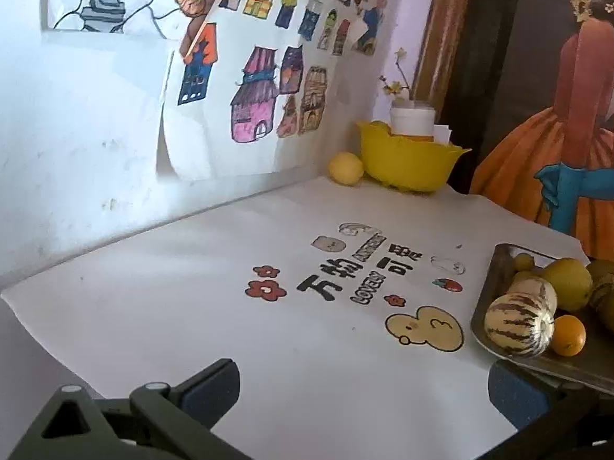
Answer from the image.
(1) Taking horizontal pixel position as a number rising toward the right, does the pale round fruit seen at <344, 168> score lower than the orange seen at <569, 331>?
Solution: yes
(2) Which object has less sideways clearance from the picture's left border, the orange seen at <569, 331> or the pale round fruit seen at <344, 168>?
Solution: the pale round fruit
(3) Poking the tray seen at <598, 367> so it moves toward the image's vertical centre line: left or right side?
Solution: right
(4) Suppose the lens is sharp at the distance of the pale round fruit seen at <344, 168>. Is the orange seen at <569, 331> blurry from being in front of the focus or behind the focus?
Solution: in front of the focus
